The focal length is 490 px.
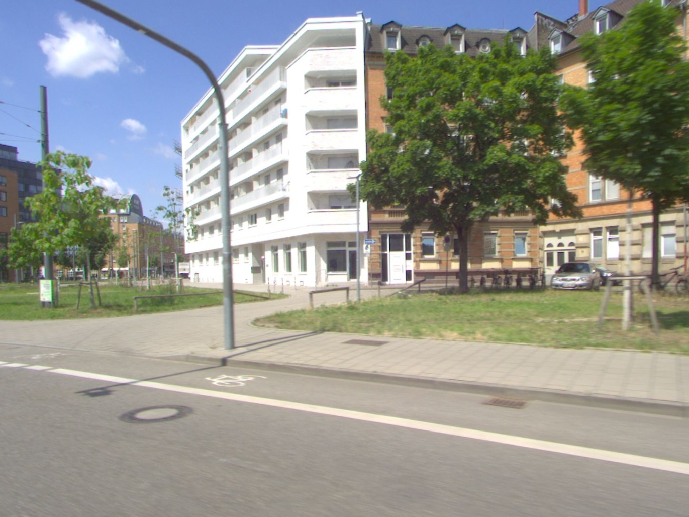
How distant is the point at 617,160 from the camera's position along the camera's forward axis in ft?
30.4

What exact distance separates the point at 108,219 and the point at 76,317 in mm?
4310

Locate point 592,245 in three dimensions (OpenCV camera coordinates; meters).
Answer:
(17.25, -0.87, 33.45)

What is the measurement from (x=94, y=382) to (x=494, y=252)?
109 ft

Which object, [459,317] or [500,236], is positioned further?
[500,236]

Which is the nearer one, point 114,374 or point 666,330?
point 114,374

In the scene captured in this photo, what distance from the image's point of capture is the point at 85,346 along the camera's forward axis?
11.4 meters

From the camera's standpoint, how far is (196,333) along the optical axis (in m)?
12.2

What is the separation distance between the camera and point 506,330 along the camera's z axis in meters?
10.8

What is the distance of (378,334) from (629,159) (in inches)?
237

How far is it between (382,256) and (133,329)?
2440 cm

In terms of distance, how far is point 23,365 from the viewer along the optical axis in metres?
9.11

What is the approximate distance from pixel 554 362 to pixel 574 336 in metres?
2.51

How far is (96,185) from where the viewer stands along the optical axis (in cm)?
1965

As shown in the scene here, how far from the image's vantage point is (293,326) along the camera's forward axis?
12429 millimetres

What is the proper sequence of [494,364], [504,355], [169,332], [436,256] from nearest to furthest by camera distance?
[494,364] < [504,355] < [169,332] < [436,256]

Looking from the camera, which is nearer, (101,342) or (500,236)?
(101,342)

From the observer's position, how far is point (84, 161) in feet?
64.9

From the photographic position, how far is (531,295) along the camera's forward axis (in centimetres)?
1948

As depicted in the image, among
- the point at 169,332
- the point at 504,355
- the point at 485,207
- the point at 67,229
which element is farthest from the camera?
the point at 485,207

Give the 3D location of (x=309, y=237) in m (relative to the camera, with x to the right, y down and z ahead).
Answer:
(-2.61, -1.52, 37.92)

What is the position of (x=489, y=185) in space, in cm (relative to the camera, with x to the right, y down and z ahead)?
(648, -311, 2176)

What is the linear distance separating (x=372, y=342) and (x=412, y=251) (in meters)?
26.9
